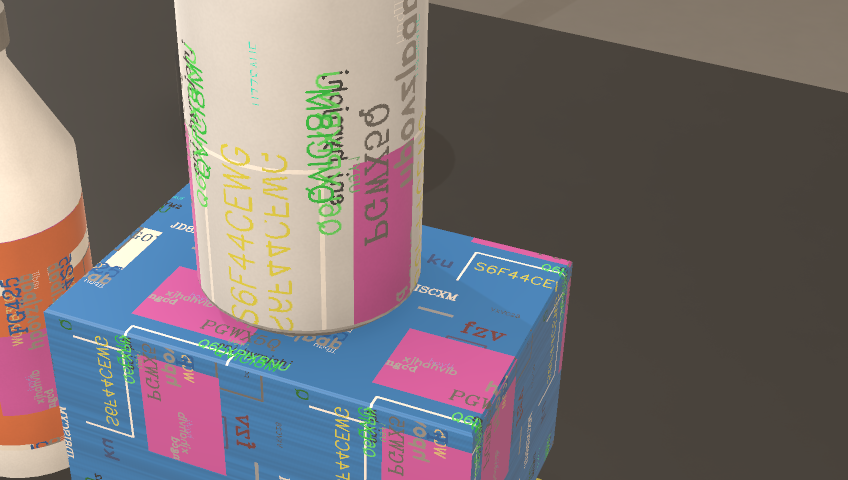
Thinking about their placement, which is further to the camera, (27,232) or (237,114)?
(27,232)

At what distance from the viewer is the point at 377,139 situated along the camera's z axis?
0.332 meters

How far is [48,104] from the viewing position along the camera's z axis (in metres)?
0.806

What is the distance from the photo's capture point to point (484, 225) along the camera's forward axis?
0.701 metres

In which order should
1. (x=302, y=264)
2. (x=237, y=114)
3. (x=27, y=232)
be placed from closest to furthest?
(x=237, y=114), (x=302, y=264), (x=27, y=232)

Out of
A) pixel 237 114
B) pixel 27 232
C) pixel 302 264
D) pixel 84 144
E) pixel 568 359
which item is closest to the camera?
pixel 237 114

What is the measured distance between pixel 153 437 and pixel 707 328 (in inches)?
13.02

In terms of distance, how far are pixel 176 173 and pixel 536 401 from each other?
0.396m

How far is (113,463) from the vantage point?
1.292ft

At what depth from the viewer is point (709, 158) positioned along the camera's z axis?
0.770 meters

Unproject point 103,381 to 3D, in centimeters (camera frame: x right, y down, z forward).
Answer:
(-9.3, 4.1, 37.6)

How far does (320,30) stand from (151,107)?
1.706 feet

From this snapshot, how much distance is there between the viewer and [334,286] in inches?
13.78

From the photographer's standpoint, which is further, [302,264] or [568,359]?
[568,359]

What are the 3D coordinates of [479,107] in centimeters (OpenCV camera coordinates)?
(3.5, -8.4, 81.8)

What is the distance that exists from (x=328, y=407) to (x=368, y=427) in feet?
0.040

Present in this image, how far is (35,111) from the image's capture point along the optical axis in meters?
0.471

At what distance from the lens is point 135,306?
372 mm

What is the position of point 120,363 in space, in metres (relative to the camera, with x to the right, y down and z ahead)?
(-0.087, 0.035, 0.369)

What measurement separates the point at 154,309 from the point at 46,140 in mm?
131

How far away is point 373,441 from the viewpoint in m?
0.345

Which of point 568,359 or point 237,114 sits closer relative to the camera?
point 237,114
